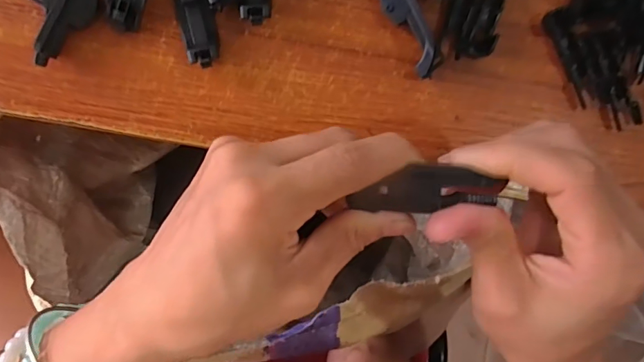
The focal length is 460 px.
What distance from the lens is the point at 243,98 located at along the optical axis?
24.6 centimetres

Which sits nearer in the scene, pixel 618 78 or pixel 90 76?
pixel 90 76

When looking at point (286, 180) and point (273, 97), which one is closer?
point (286, 180)

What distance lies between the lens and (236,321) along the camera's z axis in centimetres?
16.1

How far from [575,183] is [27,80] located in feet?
0.838

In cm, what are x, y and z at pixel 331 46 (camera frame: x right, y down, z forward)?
(0.5, -7.3, 24.9)

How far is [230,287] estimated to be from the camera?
0.504 feet

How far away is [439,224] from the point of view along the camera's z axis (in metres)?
0.173

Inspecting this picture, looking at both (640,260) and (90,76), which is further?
(90,76)

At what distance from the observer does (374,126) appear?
0.837ft

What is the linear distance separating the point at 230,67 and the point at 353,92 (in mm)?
68

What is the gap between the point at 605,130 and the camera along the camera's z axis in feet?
0.873

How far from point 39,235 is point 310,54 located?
194mm

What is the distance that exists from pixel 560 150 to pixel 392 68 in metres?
0.115

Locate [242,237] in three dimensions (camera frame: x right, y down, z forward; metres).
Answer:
(-0.026, 0.018, 0.147)

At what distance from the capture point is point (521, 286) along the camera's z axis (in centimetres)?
18.1

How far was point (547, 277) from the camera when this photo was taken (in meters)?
0.178

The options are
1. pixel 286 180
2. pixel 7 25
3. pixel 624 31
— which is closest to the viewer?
pixel 286 180

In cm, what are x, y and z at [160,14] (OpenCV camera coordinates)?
(-8.6, -8.8, 23.8)

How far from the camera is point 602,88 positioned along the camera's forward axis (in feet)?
0.859

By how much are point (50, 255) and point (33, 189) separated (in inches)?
1.67

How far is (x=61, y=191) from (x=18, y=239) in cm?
5.1

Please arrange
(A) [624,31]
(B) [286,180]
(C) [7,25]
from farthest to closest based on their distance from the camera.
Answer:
(A) [624,31] > (C) [7,25] > (B) [286,180]
